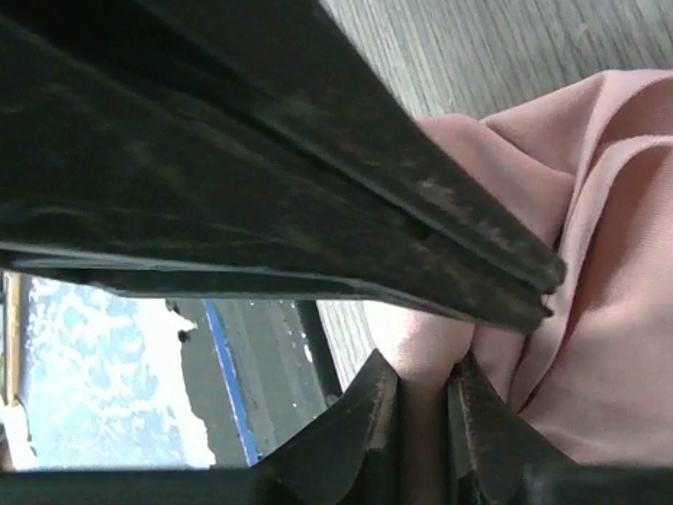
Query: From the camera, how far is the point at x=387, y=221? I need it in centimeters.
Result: 7.9 cm
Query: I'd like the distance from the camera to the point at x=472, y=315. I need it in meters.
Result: 0.091 m
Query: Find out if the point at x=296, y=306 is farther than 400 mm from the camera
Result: No
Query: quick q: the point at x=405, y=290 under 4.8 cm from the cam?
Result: No
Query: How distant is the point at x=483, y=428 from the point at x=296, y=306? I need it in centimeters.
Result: 14.0 cm
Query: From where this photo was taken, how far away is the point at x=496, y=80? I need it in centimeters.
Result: 14.6 cm
